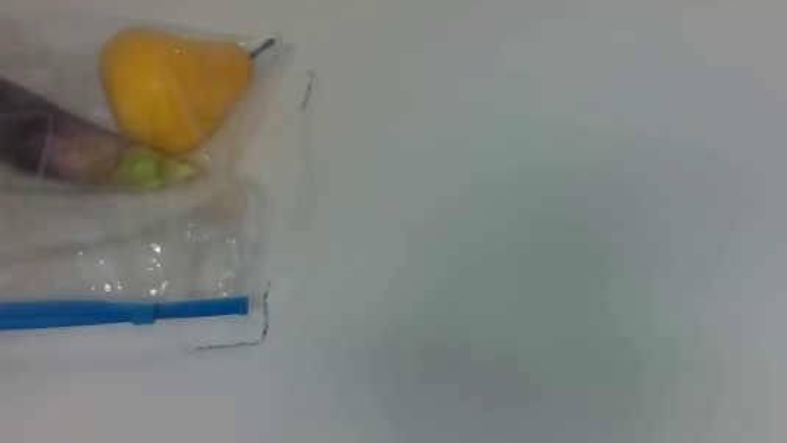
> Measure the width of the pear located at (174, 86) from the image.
approximately 7.6 centimeters
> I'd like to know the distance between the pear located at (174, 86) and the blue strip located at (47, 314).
approximately 14.0 centimeters
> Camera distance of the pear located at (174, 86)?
approximately 50.0 centimeters
